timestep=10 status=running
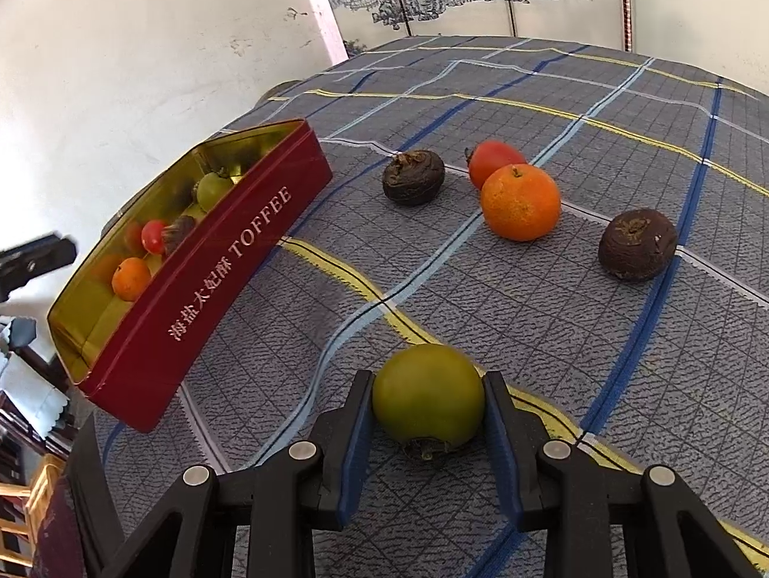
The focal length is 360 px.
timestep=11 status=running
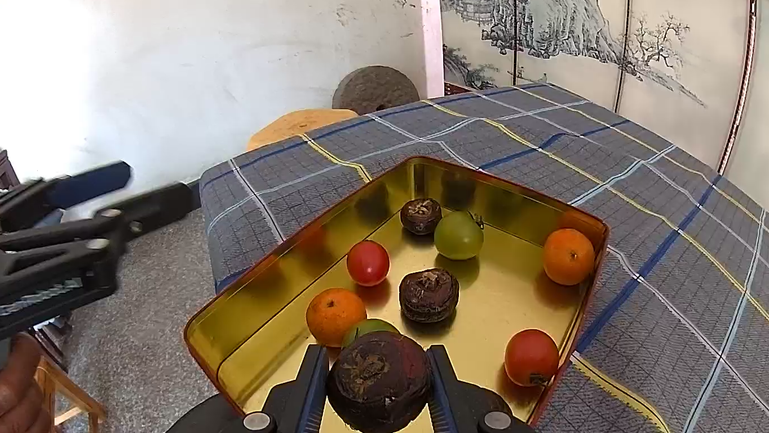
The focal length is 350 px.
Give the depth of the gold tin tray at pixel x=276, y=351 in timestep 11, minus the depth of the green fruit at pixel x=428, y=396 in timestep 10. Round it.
12 cm
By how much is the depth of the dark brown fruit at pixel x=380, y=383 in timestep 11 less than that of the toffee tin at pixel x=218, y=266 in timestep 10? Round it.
8 cm
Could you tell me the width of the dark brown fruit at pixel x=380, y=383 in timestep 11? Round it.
3 cm
